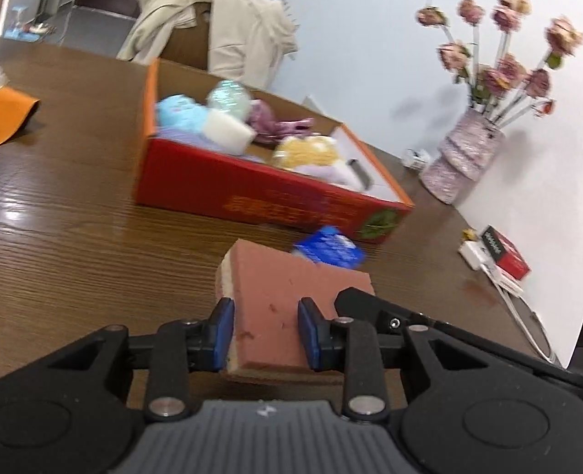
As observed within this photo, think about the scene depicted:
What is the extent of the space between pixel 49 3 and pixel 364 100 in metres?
3.635

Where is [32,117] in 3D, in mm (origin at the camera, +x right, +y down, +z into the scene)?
(-281, -129, 276)

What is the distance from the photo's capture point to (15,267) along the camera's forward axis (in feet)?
0.568

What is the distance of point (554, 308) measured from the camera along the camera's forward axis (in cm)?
57.0

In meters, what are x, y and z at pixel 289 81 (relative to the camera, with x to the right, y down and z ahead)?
(0.000, -0.846, 1.730)

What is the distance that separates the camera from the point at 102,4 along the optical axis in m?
3.069

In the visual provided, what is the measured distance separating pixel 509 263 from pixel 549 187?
0.222m

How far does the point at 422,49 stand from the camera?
981 mm

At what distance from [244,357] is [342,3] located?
69.85 inches

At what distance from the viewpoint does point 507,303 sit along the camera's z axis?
559mm

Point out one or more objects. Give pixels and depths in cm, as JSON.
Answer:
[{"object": "pink sponge", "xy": [293, 282], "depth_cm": 16.5}]

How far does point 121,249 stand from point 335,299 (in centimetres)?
16.6

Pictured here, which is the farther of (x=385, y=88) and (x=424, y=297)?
(x=385, y=88)

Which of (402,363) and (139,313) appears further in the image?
(139,313)

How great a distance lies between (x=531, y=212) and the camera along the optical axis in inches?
25.72

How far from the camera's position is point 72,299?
0.612ft

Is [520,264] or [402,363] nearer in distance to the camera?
[402,363]

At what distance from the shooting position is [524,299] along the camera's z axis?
638 mm
